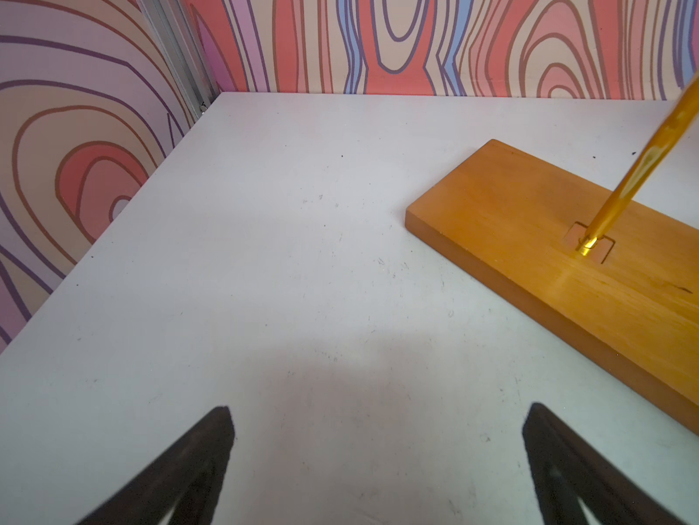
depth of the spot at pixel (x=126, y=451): 159 mm
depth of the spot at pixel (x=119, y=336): 198 mm
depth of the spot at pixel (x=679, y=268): 162 mm
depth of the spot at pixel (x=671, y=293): 153 mm
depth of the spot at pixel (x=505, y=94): 371 mm
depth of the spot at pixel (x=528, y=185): 214 mm
